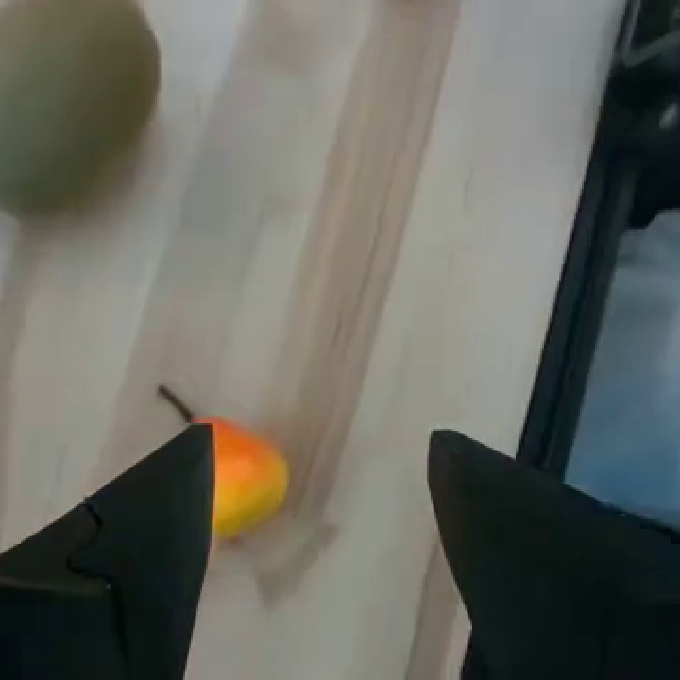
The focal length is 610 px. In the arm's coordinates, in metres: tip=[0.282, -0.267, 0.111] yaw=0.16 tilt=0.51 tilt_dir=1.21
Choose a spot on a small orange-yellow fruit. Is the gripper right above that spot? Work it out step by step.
Small orange-yellow fruit: pixel (233, 478)
Spot straight below the gripper: (227, 430)
Error right in the image ≈ 0.001 m
Error up in the image ≈ -0.014 m
Image right, in the arm's axes = (cos(yaw), sin(yaw)) = (cos(0.16), sin(0.16)) = (0.987, 0.159)
Image up, in the arm's axes = (-sin(yaw), cos(yaw)) = (-0.159, 0.987)
Move = error right × image right + error up × image up = 0.001 × (0.987, 0.159) + (-0.014) × (-0.159, 0.987) = (0.003, -0.014) m
Goal = tip + move = (0.282, -0.267) + (0.003, -0.014) = (0.285, -0.281) m
Distance to move = √(0.003² + (-0.014)²) = 0.014 m
Lined up (within 0.02 m)? 0.014 < 0.02, so yes
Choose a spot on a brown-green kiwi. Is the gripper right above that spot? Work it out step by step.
Brown-green kiwi: pixel (46, 99)
Spot straight below the gripper: (227, 430)
Error right in the image ≈ -0.054 m
Error up in the image ≈ 0.087 m
Image right, in the arm's axes = (cos(yaw), sin(yaw)) = (cos(0.16), sin(0.16)) = (0.987, 0.159)
Image up, in the arm's axes = (-sin(yaw), cos(yaw)) = (-0.159, 0.987)
Move = error right × image right + error up × image up = -0.054 × (0.987, 0.159) + 0.087 × (-0.159, 0.987) = (-0.067, 0.077) m
Goal = tip + move = (0.282, -0.267) + (-0.067, 0.077) = (0.215, -0.190) m
Distance to move = √((-0.067)² + 0.077²) = 0.102 m
Lined up (within 0.02 m)? 0.102 ≥ 0.02, so no
